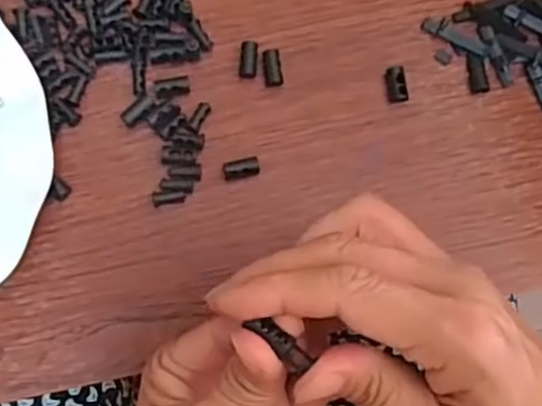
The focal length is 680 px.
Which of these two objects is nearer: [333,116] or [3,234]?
[3,234]

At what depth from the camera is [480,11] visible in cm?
37.8

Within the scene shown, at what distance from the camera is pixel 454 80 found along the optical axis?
1.237ft

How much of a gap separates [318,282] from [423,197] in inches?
6.34

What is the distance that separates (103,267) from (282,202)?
98 millimetres

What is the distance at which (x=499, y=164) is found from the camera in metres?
0.375

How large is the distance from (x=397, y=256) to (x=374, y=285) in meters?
0.020

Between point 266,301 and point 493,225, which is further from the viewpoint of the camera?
point 493,225

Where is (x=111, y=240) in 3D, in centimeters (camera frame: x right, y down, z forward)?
(-8.1, 1.9, 34.7)

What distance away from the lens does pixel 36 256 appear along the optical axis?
1.122ft

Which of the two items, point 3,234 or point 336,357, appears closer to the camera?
point 336,357

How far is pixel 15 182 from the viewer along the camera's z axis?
0.332 m

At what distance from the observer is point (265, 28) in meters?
0.375

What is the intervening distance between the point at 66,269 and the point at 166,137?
0.084m

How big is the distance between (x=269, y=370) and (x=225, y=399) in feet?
0.071

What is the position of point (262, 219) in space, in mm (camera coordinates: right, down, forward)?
(-5, 9, 358)

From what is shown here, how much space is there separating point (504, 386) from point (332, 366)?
5.5 cm

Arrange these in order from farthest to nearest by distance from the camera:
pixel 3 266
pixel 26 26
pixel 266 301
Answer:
1. pixel 26 26
2. pixel 3 266
3. pixel 266 301

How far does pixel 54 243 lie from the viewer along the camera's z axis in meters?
0.345

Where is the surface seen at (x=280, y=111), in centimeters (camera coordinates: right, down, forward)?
(0.5, -4.9, 37.0)

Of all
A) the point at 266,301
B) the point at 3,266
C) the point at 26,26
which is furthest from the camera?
the point at 26,26

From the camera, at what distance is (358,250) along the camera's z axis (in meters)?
0.240

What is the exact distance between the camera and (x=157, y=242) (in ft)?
1.138
